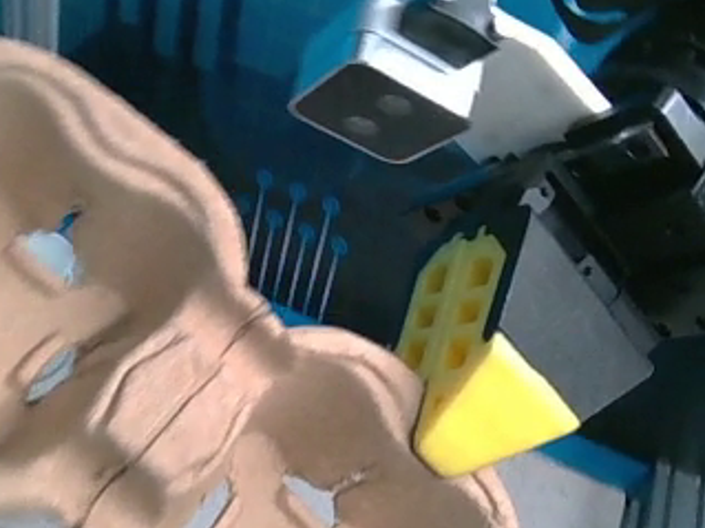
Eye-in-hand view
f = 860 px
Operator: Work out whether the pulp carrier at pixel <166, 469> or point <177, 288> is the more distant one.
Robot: point <177, 288>
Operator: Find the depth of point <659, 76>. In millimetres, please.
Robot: 261
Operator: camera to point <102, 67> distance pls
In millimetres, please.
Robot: 878
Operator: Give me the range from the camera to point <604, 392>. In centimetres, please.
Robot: 22.7
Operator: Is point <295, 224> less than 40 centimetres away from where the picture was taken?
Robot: No
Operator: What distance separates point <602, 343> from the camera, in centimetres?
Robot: 23.0
